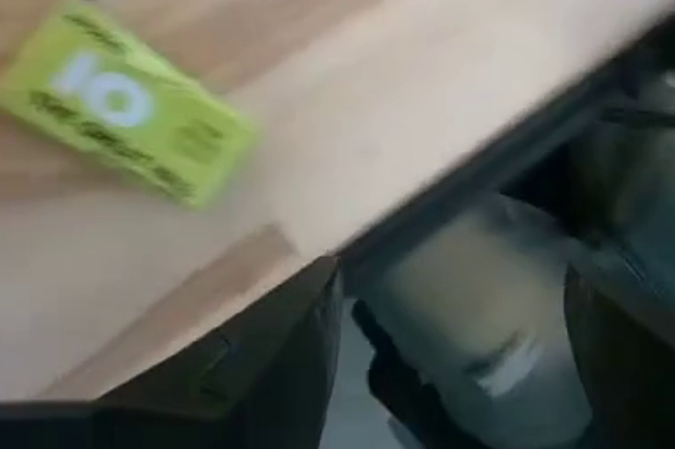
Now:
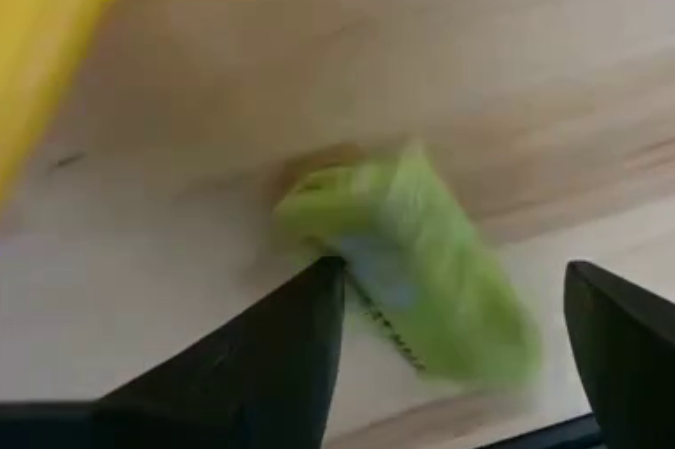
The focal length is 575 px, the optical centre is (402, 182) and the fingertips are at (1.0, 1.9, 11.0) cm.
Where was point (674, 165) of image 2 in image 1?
[315, 7]
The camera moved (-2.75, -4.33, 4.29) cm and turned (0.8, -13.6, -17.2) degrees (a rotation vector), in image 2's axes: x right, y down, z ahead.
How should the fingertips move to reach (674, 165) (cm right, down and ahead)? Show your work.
In image 1: (315, 7)
Lens distortion: small
Corrected for the turn = (315, 7) rotated by (-0.8, 13.6, 17.2) degrees = (505, 18)
Parallax in x = 505 − 674 = -169 px
Pixels from centre = 505 − 402 = 103 px
Depth = (focal length × move right − pixels from centre × move ahead) / parallax = (575 × (-2.75) − 103 × 4.29) / (-169) = (-1581.25 − 441.87) / (-169) = -2023.12 / (-169) = 12.0 cm
Right of the camera = (x − centre x) × depth / focal length = (674 − 402) × 12.0 / 575 = 5.7 cm
Down from the camera = (y − centre y) × depth / focal length = (165 − 182) × 12.0 / 575 = -0.4 cm
From the fingertips = (right, down, depth) − fingertips = (5.7, -0.4, 12.0) − (1.0, 1.9, 11.0) = (4.7, -2.3, 1.0) cm
Would closing now pinch that exact spot? no
